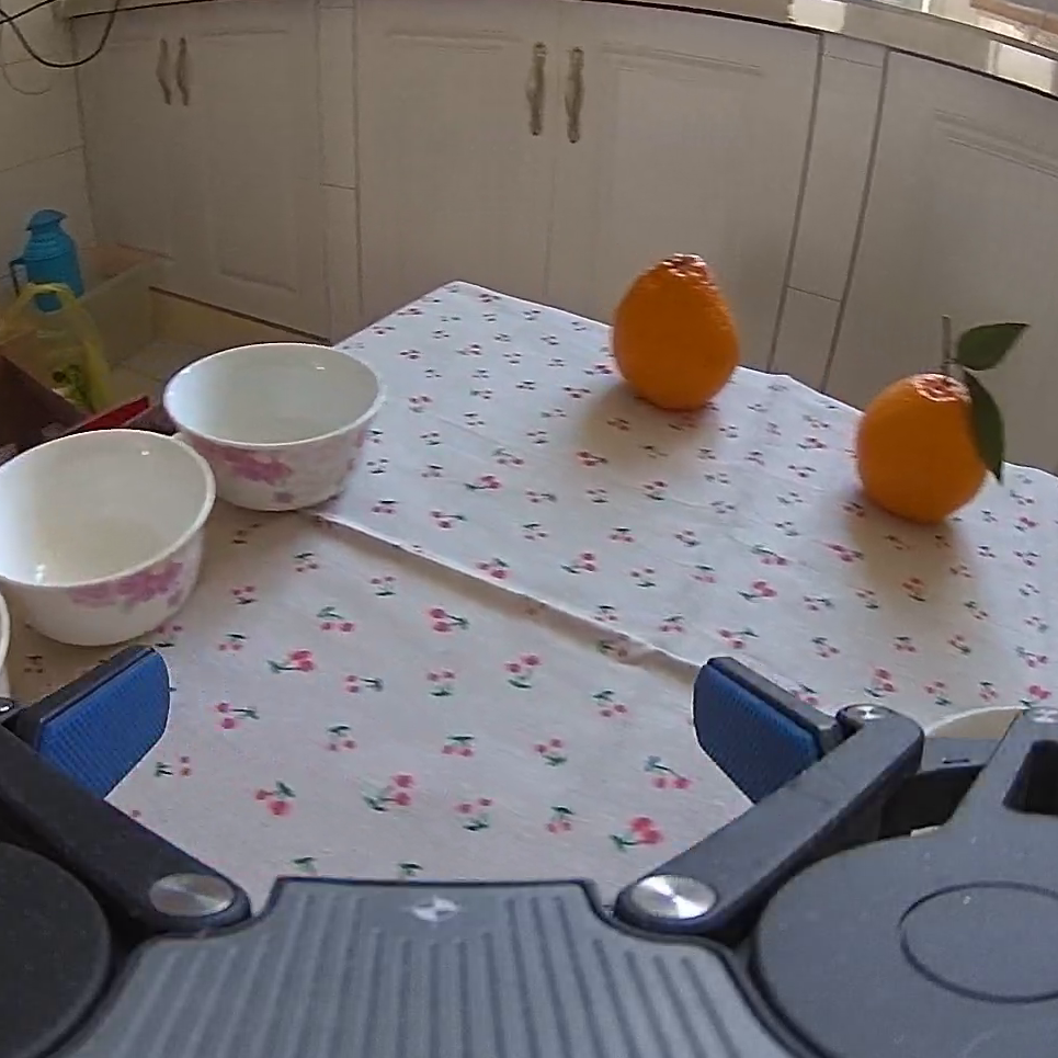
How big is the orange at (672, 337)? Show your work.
True size ≈ 8.9 cm
Edge pixels: (642, 274), (705, 405)
Size in pixels = √((705 − 642)² + (405 − 274)²) = 145 px
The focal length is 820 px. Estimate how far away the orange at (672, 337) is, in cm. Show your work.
Depth = focal length × true size / size in pixels = 820 × 8.9 / 145 = 50.3 cm
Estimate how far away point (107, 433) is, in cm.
36.6
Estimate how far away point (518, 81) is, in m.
1.120
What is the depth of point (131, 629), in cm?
31.5
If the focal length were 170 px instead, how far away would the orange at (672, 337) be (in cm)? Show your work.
Depth = focal length × true size / size in pixels = 170 × 8.9 / 145 = 10.4 cm
